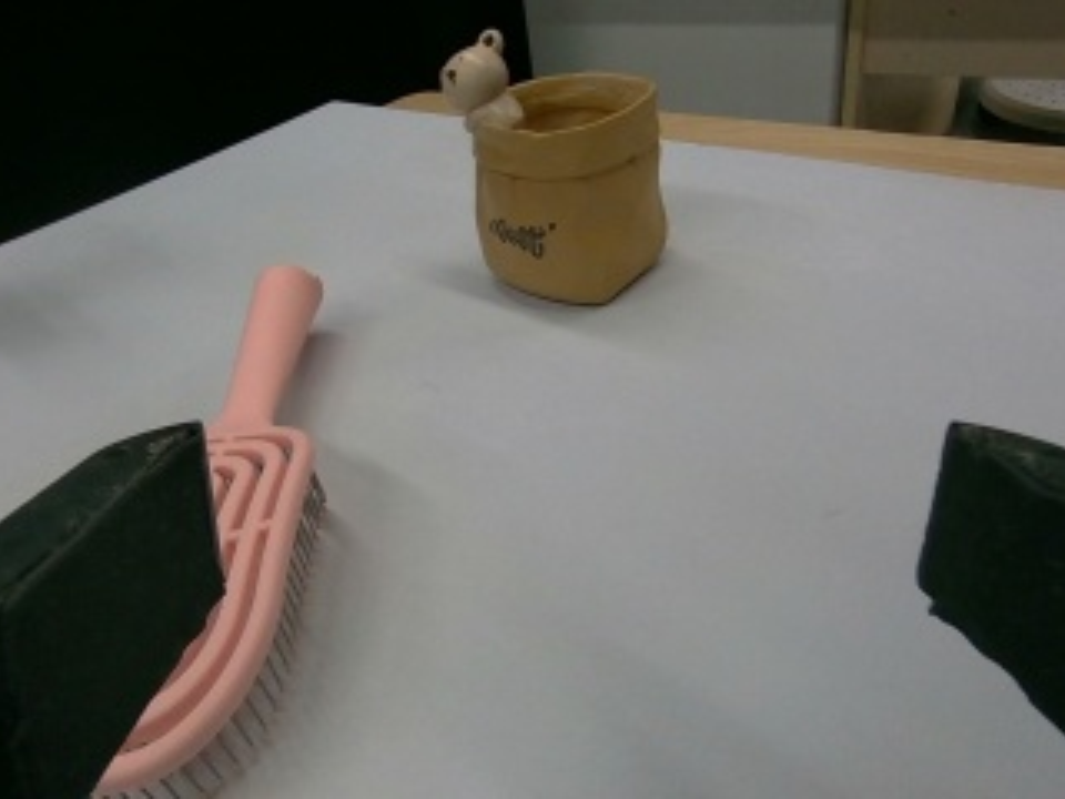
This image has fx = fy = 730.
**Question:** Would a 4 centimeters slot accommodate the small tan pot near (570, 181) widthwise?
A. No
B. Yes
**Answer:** A. No

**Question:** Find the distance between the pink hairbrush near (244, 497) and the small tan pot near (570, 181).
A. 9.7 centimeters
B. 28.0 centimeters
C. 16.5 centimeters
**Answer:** C. 16.5 centimeters

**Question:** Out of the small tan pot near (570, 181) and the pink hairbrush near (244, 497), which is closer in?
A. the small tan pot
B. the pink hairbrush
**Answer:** B. the pink hairbrush

